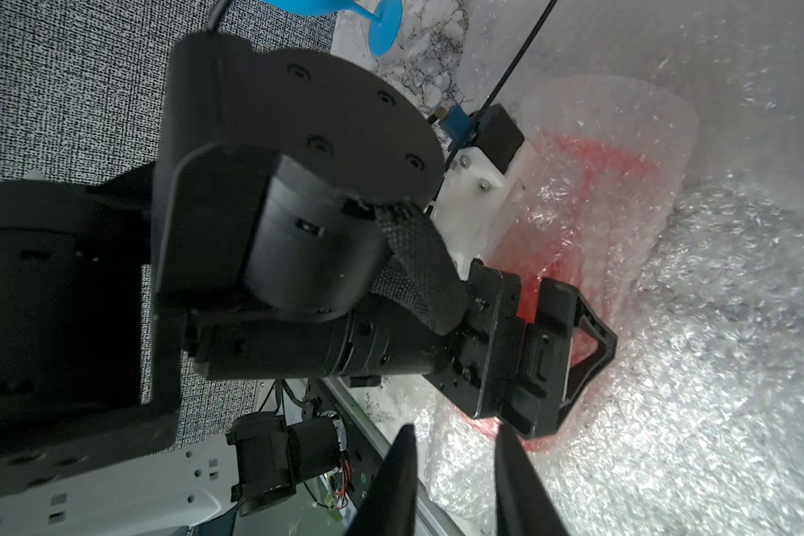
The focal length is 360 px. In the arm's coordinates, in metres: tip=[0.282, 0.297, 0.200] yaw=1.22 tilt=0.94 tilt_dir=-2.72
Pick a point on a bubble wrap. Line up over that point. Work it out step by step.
Bubble wrap: at (714, 468)
Where the gripper would land: (665, 366)
Offset right in the image ≈ 0.022 m
Offset up in the image ≈ -0.051 m
Image right, in the arm's axes = (cos(yaw), sin(yaw)) = (cos(1.22), sin(1.22)) = (0.344, 0.939)
Image up, in the arm's axes = (-sin(yaw), cos(yaw)) = (-0.939, 0.344)
Move = offset right × image right + offset up × image up = 0.022 × (0.344, 0.939) + (-0.051) × (-0.939, 0.344) = (0.055, 0.003) m
New position = tip + move = (0.282, 0.297) + (0.055, 0.003) = (0.337, 0.300) m
Length of the move = √(0.055² + 0.003²) = 0.055 m
Already lined up (within 0.02 m)? 0.055 ≥ 0.02, so no
